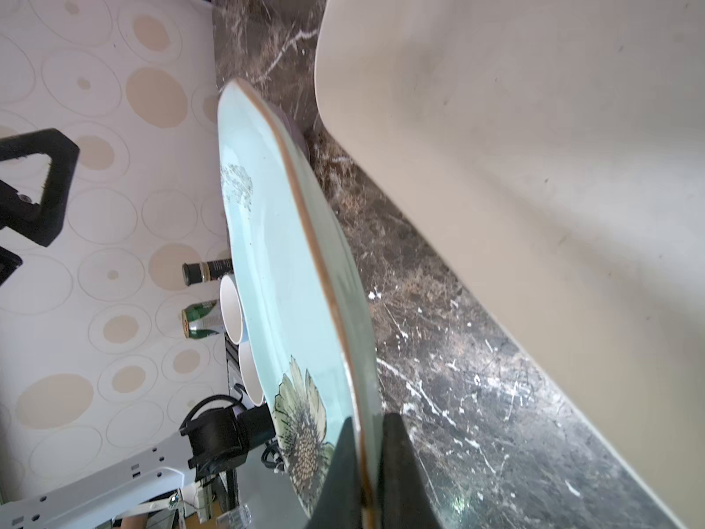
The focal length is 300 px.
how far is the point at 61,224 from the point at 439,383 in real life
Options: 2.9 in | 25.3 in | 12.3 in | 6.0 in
12.3 in
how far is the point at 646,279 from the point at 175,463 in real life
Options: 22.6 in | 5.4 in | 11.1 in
22.6 in
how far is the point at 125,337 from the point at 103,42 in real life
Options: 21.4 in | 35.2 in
21.4 in
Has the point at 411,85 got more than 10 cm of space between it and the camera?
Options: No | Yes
Yes
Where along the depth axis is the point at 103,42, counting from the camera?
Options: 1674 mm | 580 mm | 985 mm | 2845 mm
580 mm
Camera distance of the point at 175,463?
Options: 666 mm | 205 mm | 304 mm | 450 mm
450 mm
